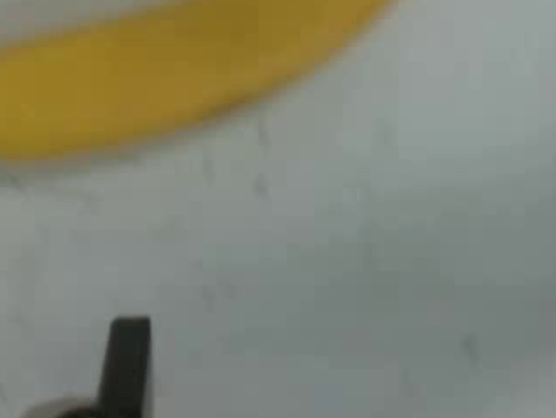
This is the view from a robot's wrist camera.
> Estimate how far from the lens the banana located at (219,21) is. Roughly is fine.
31 centimetres
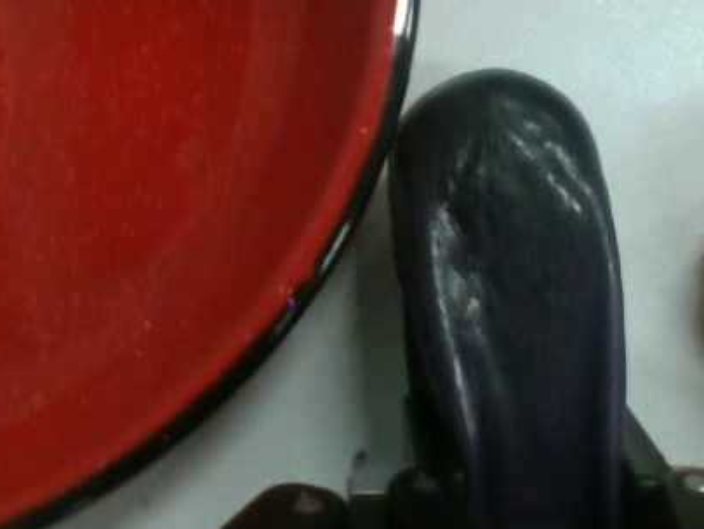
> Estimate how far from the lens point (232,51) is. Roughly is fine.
22 centimetres
